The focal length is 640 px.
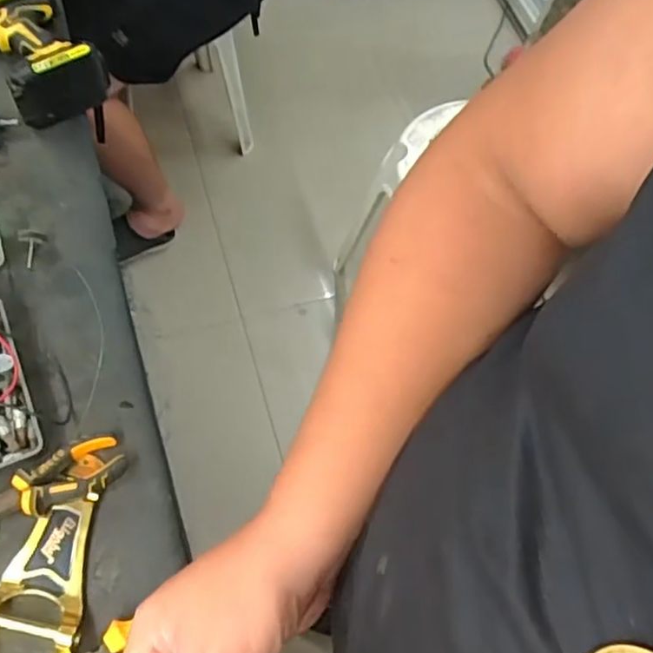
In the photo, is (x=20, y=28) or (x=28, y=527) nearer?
(x=28, y=527)

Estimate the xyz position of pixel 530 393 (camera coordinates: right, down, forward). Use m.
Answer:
(0.072, 0.024, 0.234)

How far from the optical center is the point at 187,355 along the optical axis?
1.443 meters

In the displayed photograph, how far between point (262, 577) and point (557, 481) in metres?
0.169

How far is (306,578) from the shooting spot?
1.092 ft

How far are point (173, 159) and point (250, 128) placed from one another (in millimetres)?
235

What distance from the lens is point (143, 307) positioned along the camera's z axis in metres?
1.450

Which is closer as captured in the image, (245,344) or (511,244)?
(511,244)

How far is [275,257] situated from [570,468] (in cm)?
140.0

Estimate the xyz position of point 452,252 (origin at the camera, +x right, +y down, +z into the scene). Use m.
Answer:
(0.066, -0.039, 0.344)

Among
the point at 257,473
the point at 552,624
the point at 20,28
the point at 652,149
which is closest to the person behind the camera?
the point at 552,624

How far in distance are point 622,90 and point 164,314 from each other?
1296mm

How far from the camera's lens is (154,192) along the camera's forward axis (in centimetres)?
145.2

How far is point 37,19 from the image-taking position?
0.794 metres

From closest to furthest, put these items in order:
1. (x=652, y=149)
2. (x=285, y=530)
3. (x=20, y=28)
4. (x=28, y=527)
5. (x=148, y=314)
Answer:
(x=652, y=149) → (x=285, y=530) → (x=28, y=527) → (x=20, y=28) → (x=148, y=314)

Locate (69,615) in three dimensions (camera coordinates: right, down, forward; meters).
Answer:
(-0.214, 0.241, 0.522)

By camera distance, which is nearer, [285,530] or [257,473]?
[285,530]

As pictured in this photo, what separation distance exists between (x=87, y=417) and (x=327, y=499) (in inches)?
13.50

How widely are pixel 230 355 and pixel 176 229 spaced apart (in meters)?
0.334

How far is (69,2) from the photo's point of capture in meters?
1.025

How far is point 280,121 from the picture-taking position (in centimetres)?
172.3

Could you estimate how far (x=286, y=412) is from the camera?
1.434 m

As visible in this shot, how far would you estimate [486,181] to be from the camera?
13.25 inches
